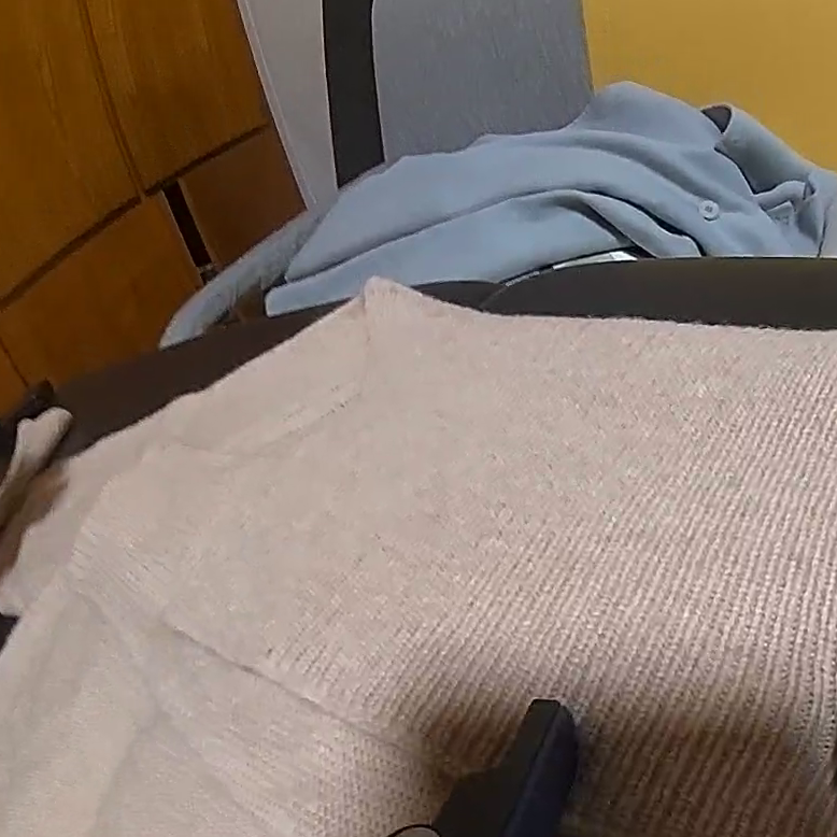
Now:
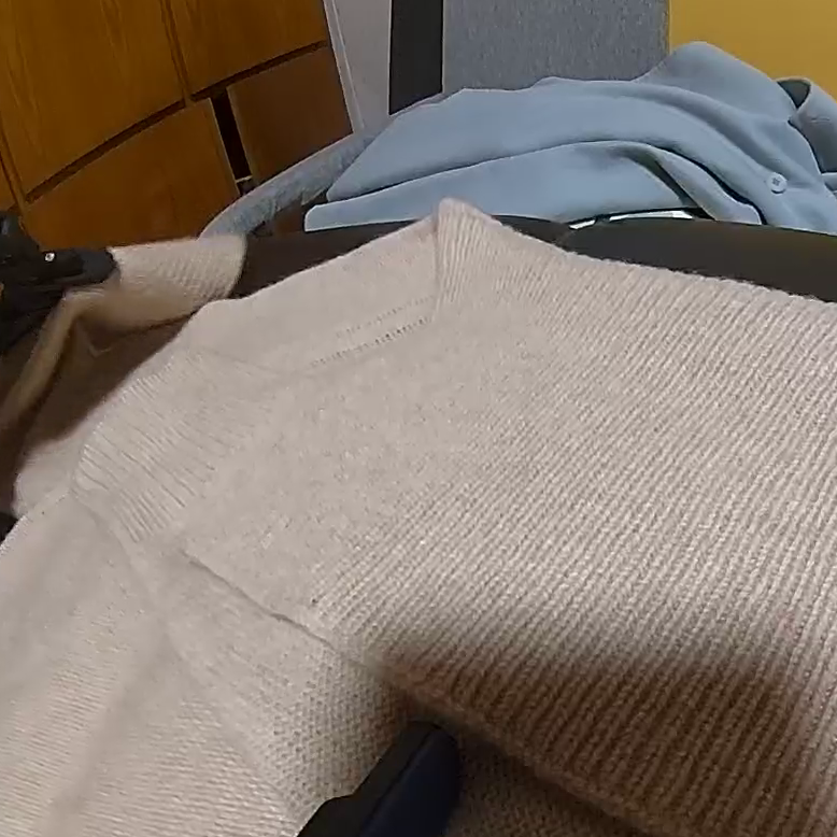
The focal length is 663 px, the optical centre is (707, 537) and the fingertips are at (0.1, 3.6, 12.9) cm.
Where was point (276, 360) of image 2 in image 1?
[235, 444]
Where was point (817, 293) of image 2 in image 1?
[703, 317]
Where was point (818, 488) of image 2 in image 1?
[690, 501]
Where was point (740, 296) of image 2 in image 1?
[630, 332]
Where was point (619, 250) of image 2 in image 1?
[529, 303]
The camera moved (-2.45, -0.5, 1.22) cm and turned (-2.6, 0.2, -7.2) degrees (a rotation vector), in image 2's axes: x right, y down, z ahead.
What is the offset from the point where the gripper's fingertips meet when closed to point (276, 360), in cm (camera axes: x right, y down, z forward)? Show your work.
Same point in image 1: (235, 444)
Lens distortion: too large to triangulate
Depth ≈ 20.5 cm
Right of the camera ≈ -16.3 cm
Down from the camera ≈ -6.7 cm
Offset = (right, down, depth) − fingertips = (-16.3, -6.7, 20.5) − (0.1, 3.6, 12.9) = (-16.4, -10.3, 7.6) cm
Between the fingers? no
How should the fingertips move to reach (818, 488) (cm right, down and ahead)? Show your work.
Same point in image 1: (690, 501)
Lens distortion: small
With the camera's turn undone = (690, 501) rotated by (2.6, -0.2, 7.2) degrees = (694, 469)
Shift in x = 694 − 818 = -124 px
Pixels from centre = 694 − 707 = -13 px
Depth = (focal length × move right − pixels from centre × move ahead) ÷ shift = (663 × (-2.45) − (-13) × 1.22) ÷ (-124) = (-1624.35 − (-15.86)) ÷ (-124) = -1608.49 ÷ (-124) = 13.0 cm
Right of the camera = (x − centre x) × depth ÷ focal length = (818 − 707) × 13.0 ÷ 663 = 2.2 cm
Down from the camera = (y − centre y) × depth ÷ focal length = (488 − 537) × 13.0 ÷ 663 = -1.0 cm
Offset = (right, down, depth) − fingertips = (2.2, -1.0, 13.0) − (0.1, 3.6, 12.9) = (2.1, -4.6, 0.1) cm
Between the fingers? no
